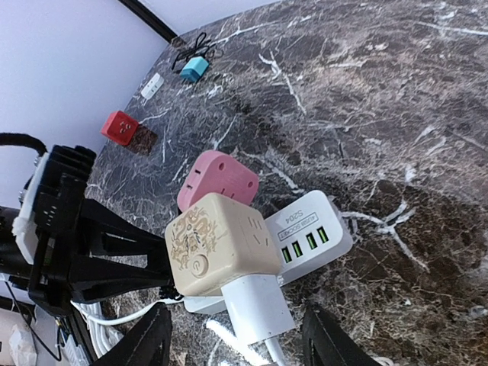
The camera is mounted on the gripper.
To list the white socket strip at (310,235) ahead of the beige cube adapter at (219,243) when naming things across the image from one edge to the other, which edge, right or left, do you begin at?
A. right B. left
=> A
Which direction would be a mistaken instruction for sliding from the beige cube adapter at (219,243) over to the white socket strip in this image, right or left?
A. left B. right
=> A
